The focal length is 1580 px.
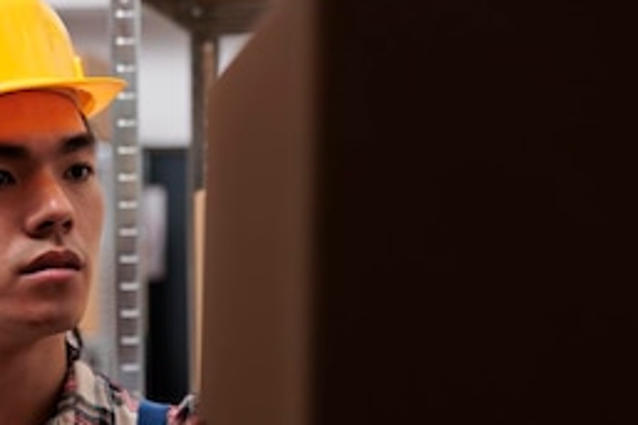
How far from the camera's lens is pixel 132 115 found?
7.19ft

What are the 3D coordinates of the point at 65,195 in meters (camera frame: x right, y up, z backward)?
(-0.26, 0.02, -1.65)

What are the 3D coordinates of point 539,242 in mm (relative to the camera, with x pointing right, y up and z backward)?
(67, -9, -493)

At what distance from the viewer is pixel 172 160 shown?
5053mm

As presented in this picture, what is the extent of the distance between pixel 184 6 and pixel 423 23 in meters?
2.10

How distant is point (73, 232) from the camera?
1.64 meters

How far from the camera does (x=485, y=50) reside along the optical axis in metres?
0.49

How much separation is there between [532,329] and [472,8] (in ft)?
0.32

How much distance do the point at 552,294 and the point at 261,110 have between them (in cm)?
13

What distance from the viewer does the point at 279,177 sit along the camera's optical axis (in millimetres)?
527

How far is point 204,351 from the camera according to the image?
71 centimetres

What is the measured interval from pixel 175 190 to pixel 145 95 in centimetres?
48

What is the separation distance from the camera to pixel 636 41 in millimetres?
501

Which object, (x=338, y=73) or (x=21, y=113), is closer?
(x=338, y=73)

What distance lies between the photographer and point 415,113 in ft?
1.59

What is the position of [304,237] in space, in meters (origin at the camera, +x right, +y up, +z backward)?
(0.00, -0.01, -0.49)

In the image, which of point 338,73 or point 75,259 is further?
point 75,259

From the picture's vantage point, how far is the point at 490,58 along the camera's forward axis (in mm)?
494

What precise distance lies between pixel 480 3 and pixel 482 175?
5 centimetres

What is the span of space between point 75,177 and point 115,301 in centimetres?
48
